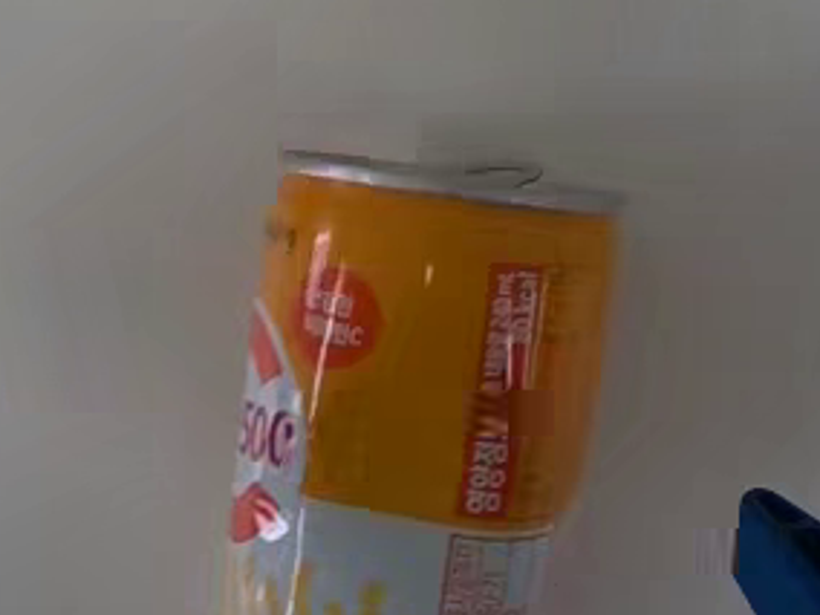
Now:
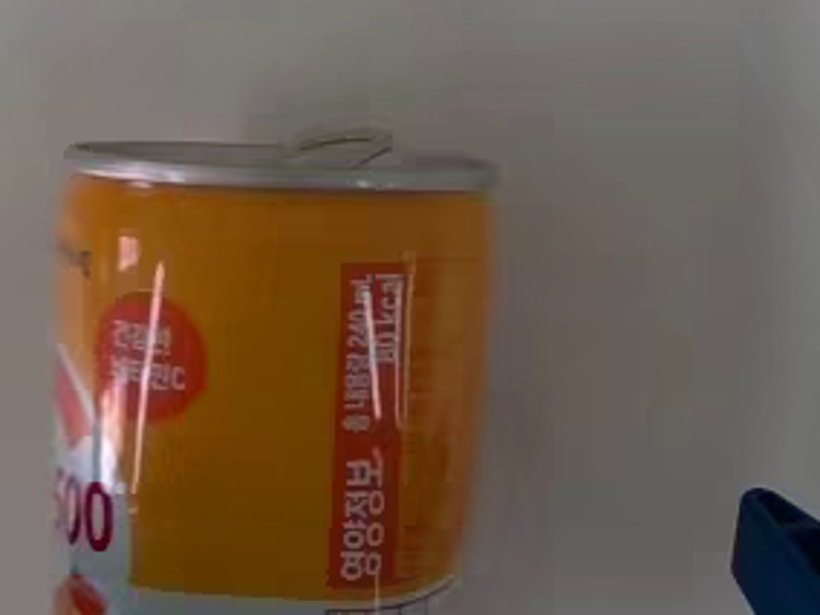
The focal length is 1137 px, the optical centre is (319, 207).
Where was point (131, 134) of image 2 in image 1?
[326, 146]
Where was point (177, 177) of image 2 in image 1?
[368, 180]
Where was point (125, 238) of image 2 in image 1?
[323, 223]
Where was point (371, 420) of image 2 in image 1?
[503, 387]
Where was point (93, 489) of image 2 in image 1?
[279, 418]
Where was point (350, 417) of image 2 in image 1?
[487, 382]
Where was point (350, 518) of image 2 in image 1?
[478, 463]
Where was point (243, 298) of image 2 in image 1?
[413, 280]
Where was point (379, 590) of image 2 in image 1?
[495, 524]
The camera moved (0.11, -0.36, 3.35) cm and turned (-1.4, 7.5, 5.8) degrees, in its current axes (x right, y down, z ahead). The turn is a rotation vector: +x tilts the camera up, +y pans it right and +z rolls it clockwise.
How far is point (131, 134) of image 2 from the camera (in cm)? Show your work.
Match in image 1: (326, 146)
Lens distortion: small
Without the rotation = (326, 146) rotated by (1.4, -7.5, -5.8) degrees = (169, 125)
Parallax in x = 169 - 131 = 38 px
Pixels from centre = 169 - 319 = -150 px
Depth = (focal length * move right - pixels from centre * move ahead) / parallax = (1137 * 0.11 - (-150) * 3.35) / 38 = (125.07 - (-502.5)) / 38 = 627.57 / 38 = 16.5 cm
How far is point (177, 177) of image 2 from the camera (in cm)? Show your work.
Match in image 1: (368, 180)
Lens distortion: small
Without the rotation = (368, 180) rotated by (1.4, -7.5, -5.8) degrees = (215, 155)
Parallax in x = 215 - 177 = 38 px
Pixels from centre = 215 - 319 = -104 px
Depth = (focal length * move right - pixels from centre * move ahead) / parallax = (1137 * 0.11 - (-104) * 3.35) / 38 = (125.07 - (-348.4)) / 38 = 473.47 / 38 = 12.5 cm
